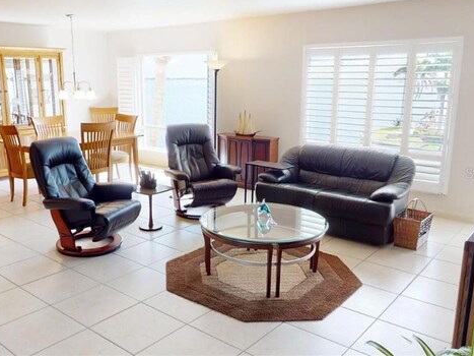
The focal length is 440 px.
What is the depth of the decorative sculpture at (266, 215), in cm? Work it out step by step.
Endpoints: (258, 203), (269, 231)
Real size ≈ 25.5 cm
Apparent size = sqrt((269 - 258)^2 + (231 - 203)^2) = 30 px
Depth = focal length * real size / apparent size = 440 * 25.5 / 30 = 374.0 cm
